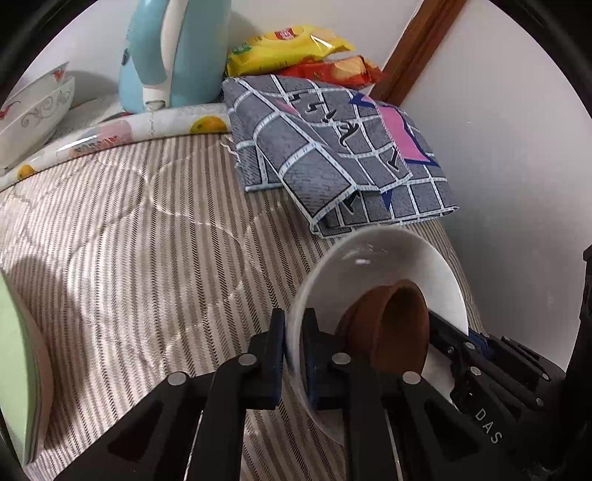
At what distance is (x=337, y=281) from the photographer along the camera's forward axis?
0.400ft

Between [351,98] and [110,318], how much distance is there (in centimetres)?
29.7

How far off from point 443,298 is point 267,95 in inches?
8.58

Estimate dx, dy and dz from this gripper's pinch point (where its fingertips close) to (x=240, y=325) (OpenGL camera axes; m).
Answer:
(-0.033, -0.008, -0.007)

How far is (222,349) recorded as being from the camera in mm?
127

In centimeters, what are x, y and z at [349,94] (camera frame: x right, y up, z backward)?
(6.3, 18.0, -19.9)

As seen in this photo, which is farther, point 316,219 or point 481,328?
point 481,328

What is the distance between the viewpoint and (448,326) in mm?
115

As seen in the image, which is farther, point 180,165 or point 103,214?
point 180,165

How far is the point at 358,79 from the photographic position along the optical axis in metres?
0.194

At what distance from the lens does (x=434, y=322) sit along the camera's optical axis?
0.124m

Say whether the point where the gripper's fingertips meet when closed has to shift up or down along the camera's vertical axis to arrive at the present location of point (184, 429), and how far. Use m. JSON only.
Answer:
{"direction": "down", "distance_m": 0.018}

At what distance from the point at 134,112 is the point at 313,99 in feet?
0.675

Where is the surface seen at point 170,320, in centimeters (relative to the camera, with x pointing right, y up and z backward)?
(-7.6, -3.9, -12.4)

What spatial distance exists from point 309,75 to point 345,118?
92 mm

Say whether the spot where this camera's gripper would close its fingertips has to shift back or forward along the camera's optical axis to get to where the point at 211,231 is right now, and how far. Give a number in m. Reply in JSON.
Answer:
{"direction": "forward", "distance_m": 0.031}

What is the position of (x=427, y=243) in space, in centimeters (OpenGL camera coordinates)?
(8.4, 0.8, -12.3)

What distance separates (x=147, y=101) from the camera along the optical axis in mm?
163

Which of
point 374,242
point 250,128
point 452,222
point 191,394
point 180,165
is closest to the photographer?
point 191,394

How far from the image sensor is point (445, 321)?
0.119 metres

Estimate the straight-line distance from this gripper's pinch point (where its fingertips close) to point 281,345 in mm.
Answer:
42

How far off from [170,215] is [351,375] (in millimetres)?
162

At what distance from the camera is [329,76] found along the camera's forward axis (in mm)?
208

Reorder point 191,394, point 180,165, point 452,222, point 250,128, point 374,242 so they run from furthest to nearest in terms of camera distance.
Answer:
point 452,222 > point 180,165 > point 250,128 > point 374,242 > point 191,394

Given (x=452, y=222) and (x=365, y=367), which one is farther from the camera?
(x=452, y=222)

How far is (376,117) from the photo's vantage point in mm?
214

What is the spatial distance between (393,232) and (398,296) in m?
0.037
